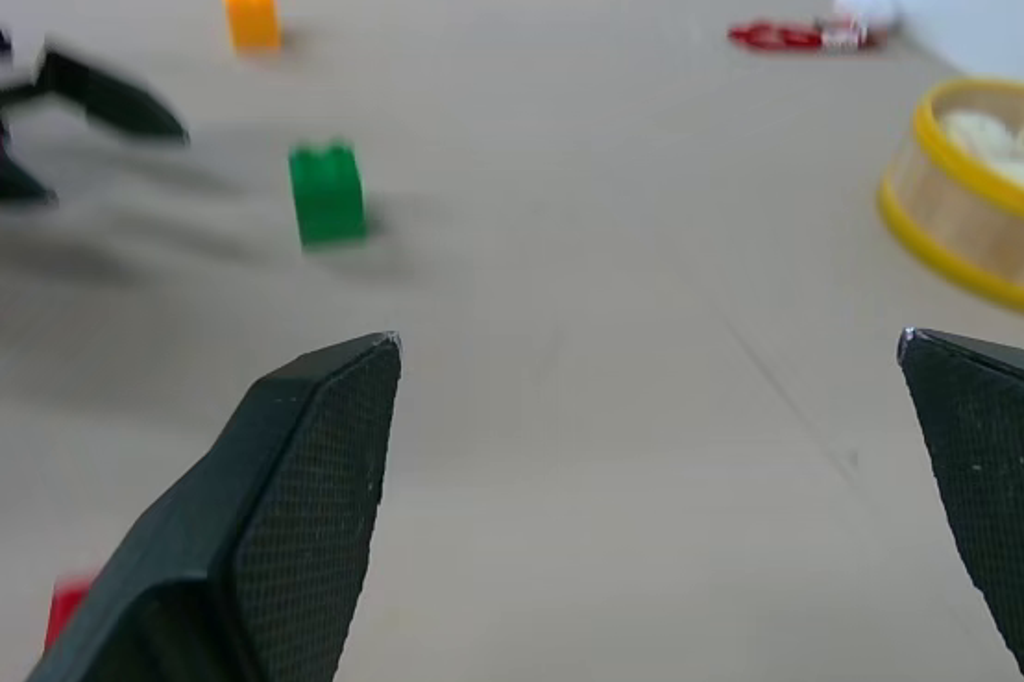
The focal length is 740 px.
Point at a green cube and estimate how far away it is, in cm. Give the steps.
Position in the image: (326, 182)
Endpoints: (321, 151), (334, 240)
Size in pixels = sqrt((334 - 321)**2 + (240 - 151)**2) = 90 px
True size ~ 4.3 cm
Distance = focal length * true size / size in pixels = 740 * 4.3 / 90 = 35.4 cm
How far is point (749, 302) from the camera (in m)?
0.352
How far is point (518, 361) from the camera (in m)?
0.304
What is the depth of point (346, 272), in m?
0.334
